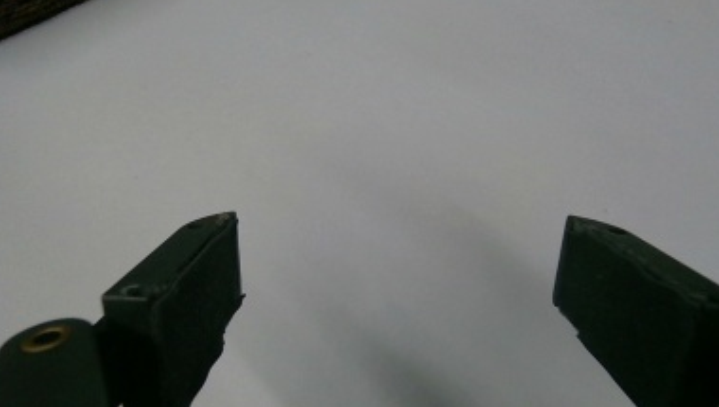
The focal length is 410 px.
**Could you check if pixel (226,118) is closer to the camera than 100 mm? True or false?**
False.

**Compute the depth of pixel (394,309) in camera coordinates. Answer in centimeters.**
Pixel (394,309) sits about 16.1 cm away.

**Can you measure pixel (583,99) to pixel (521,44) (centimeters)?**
I get 5.4 cm.

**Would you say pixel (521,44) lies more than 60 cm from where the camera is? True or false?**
False.

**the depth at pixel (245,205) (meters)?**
The depth is 0.195 m.

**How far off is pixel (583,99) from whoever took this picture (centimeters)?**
21.9 cm, roughly.

